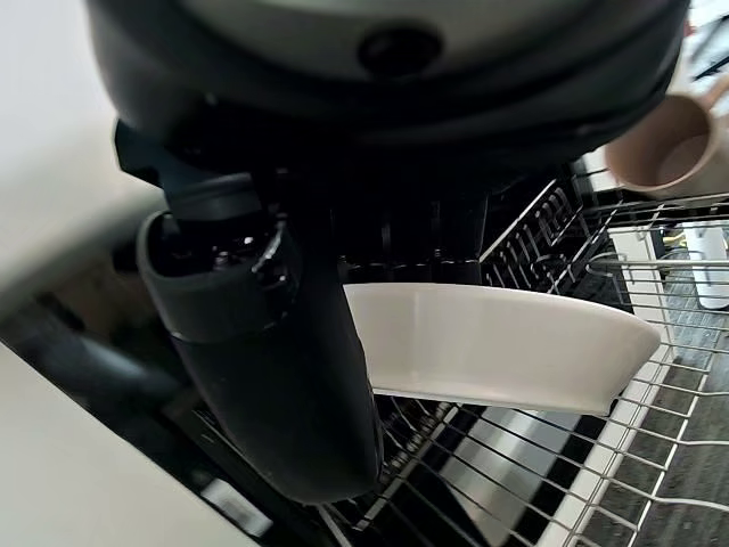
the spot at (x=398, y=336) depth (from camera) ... 118 millimetres
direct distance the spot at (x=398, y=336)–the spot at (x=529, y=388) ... 51 millimetres
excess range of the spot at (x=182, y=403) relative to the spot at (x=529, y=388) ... 82 millimetres
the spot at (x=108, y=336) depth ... 185 millimetres
